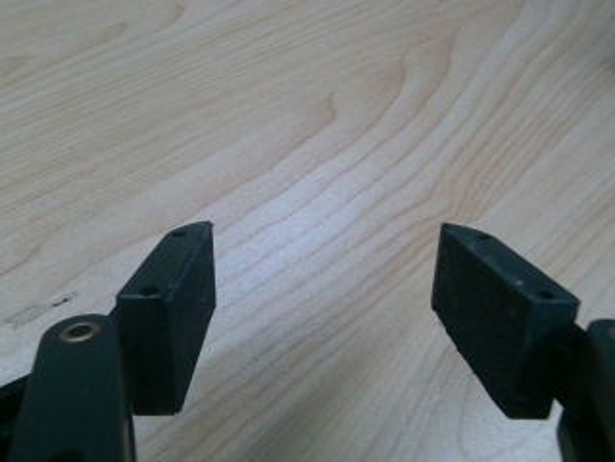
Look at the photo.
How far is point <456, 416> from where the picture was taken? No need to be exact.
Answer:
12 cm
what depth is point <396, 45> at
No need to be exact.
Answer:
22 cm
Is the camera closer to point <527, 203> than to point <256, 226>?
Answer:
no
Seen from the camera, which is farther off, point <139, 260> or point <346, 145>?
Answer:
point <346, 145>
